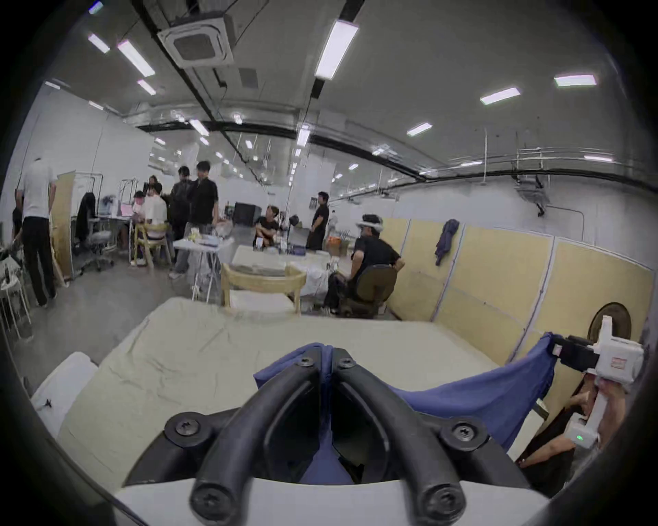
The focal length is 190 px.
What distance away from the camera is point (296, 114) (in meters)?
5.132

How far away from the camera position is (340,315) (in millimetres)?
2200

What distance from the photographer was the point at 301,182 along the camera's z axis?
253.02 inches

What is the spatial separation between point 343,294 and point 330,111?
23.118 feet

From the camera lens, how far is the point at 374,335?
1104mm

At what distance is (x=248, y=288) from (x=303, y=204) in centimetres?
602.3

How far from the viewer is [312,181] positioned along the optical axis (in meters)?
6.485

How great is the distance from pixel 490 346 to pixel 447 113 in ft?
20.219

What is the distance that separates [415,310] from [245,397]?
2152 millimetres

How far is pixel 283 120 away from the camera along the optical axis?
529.5cm

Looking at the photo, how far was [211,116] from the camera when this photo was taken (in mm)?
4017

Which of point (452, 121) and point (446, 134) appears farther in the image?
point (446, 134)

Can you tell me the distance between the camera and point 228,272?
40.38 inches

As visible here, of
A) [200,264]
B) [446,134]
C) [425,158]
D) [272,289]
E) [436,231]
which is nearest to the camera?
[272,289]

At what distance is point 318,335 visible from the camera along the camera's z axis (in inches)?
39.62

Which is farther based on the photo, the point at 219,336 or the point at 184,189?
the point at 184,189

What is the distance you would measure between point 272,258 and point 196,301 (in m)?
1.500

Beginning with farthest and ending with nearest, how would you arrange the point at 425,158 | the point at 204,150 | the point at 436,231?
the point at 425,158 → the point at 204,150 → the point at 436,231

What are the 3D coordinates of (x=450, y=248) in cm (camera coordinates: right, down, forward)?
(131.1, -17.4, 184.8)

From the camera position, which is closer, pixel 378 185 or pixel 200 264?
pixel 200 264

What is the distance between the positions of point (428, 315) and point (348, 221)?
660.7 cm

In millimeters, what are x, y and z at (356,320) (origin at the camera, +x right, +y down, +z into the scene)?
(186, 378, 1268)

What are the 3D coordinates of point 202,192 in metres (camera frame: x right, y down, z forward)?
(-1.718, -0.976, 2.170)
